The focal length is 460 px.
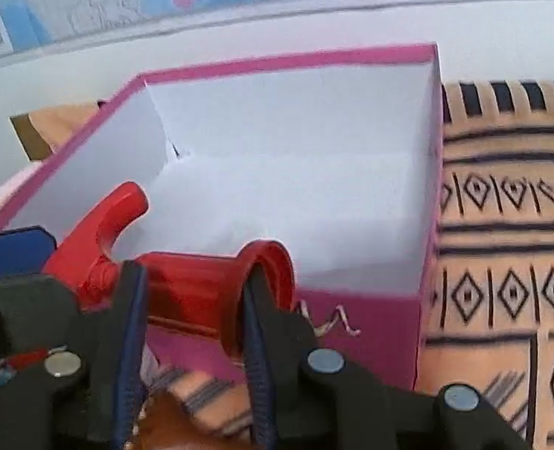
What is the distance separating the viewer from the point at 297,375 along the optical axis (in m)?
0.084

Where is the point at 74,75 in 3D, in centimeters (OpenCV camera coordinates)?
(-27.8, -20.5, 56.7)

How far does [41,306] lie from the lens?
0.313 ft

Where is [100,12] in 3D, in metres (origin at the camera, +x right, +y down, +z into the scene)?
(-0.206, -0.254, 0.477)

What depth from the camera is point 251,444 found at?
0.239m

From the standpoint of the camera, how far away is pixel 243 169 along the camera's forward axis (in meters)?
0.444

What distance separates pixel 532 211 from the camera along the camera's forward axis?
31.5 centimetres

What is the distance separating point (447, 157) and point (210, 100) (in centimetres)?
22.8

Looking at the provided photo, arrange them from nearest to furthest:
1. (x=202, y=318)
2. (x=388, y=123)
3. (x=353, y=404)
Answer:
(x=353, y=404) < (x=202, y=318) < (x=388, y=123)

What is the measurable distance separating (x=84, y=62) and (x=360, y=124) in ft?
1.258

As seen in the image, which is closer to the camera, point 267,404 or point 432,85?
point 267,404

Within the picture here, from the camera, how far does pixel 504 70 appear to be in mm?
353

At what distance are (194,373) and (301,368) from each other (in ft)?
0.725

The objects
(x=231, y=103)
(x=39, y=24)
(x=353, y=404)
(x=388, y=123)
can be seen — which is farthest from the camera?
(x=39, y=24)

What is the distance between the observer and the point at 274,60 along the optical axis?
374 millimetres

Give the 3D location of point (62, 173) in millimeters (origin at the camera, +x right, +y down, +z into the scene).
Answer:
(-176, -40, 346)

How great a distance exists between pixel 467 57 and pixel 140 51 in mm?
366

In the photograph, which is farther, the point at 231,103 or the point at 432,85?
the point at 231,103

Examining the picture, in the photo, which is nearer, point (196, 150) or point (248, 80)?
point (248, 80)

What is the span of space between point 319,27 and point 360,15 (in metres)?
0.043

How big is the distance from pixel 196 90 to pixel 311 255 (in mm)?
198

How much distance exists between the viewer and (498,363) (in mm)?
239

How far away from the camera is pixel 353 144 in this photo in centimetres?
41.1
